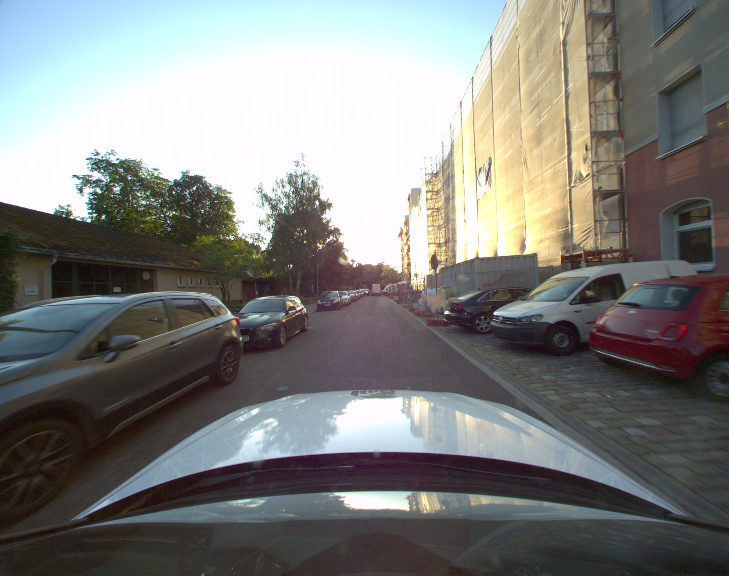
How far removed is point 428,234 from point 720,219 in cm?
2482

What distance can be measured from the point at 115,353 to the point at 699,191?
12.9 meters

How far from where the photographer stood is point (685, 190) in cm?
781

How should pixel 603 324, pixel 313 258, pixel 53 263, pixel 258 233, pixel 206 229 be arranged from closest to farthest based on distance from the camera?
pixel 603 324
pixel 53 263
pixel 258 233
pixel 313 258
pixel 206 229

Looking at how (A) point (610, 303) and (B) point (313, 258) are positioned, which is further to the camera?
(B) point (313, 258)

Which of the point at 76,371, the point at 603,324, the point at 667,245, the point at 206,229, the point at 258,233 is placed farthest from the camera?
the point at 206,229

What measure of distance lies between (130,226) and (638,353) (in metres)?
38.0

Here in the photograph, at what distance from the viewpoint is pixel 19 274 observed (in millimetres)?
8828

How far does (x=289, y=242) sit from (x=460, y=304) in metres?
22.6

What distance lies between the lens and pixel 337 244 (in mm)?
46446

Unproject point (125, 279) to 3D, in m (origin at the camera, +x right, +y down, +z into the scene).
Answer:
(-16.61, -0.49, 18.59)

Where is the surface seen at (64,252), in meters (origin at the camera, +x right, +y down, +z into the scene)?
(-14.36, -1.59, 12.84)

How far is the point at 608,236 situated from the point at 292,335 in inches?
476

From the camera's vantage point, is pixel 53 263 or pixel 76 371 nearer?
pixel 76 371

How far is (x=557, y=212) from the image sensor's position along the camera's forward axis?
13152 mm

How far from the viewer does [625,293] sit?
14.5 feet

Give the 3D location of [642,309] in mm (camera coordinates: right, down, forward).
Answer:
(3914, 329, 3917)

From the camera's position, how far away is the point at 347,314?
53.8 feet

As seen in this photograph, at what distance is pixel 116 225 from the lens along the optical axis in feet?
96.9

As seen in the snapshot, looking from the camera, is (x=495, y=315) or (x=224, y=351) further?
(x=495, y=315)

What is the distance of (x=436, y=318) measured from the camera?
12.2m

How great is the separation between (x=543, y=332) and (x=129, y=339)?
6.57 m

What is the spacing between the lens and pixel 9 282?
8.70 meters
